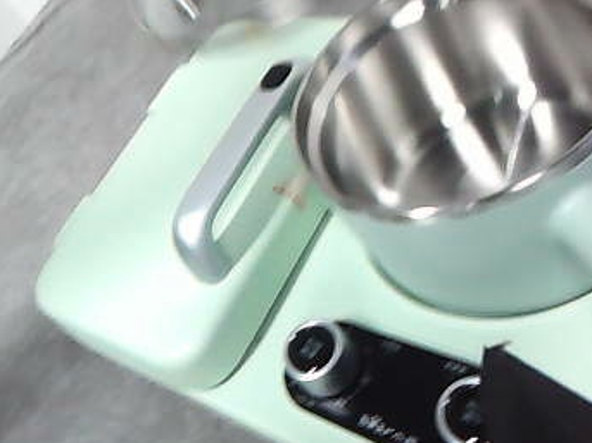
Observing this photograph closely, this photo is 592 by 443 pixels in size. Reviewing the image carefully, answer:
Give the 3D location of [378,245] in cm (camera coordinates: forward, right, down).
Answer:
(35.8, 3.7, 1.1)

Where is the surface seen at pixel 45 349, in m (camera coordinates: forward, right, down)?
(0.587, -0.191, 0.098)

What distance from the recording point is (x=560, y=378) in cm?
34.1

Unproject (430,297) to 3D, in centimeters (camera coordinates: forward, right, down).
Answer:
(37.8, 6.3, 3.6)

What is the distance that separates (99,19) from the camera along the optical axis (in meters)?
0.871

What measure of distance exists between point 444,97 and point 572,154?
0.369 feet

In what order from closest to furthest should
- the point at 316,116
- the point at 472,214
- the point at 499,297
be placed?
1. the point at 472,214
2. the point at 499,297
3. the point at 316,116

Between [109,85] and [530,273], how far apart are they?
0.545 m

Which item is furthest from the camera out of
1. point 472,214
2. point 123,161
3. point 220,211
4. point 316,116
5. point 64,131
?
point 64,131

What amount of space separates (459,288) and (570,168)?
0.082 meters

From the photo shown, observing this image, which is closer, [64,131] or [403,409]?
[403,409]

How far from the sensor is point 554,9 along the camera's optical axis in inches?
13.91

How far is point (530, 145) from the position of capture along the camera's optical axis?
1.230 feet

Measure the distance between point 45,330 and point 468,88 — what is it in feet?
1.246

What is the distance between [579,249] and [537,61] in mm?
105

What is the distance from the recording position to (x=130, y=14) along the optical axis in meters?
0.841

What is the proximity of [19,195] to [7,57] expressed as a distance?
281mm

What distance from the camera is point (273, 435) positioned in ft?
1.281

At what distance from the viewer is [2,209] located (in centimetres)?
72.9

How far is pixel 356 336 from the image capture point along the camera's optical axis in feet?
1.297

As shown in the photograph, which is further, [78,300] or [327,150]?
[78,300]

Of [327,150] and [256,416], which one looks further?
[256,416]

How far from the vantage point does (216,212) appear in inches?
15.98
